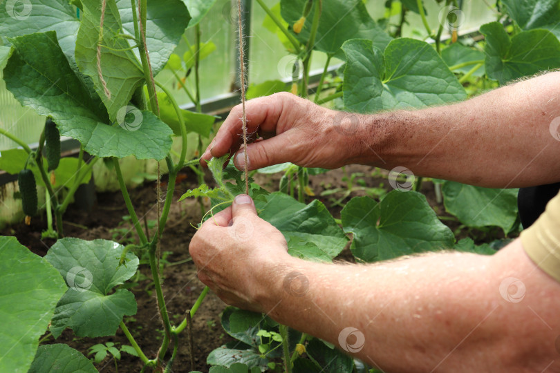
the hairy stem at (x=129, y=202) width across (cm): 0.8
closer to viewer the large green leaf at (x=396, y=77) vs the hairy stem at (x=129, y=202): hairy stem
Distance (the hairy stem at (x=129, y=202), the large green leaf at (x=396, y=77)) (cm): 41.8
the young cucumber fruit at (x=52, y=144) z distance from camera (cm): 98.3
